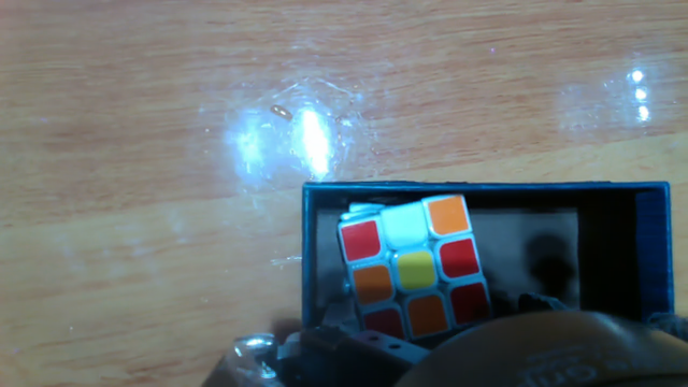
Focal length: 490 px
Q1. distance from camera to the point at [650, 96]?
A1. 27.7 cm

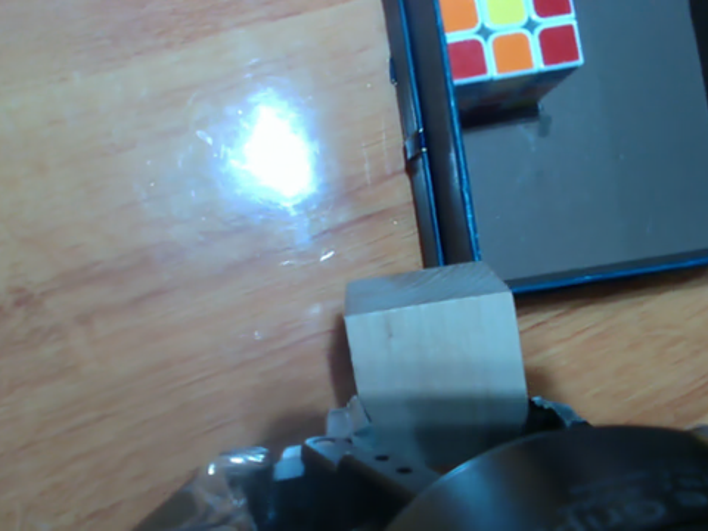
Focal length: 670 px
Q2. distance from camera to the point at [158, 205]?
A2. 30.6 cm

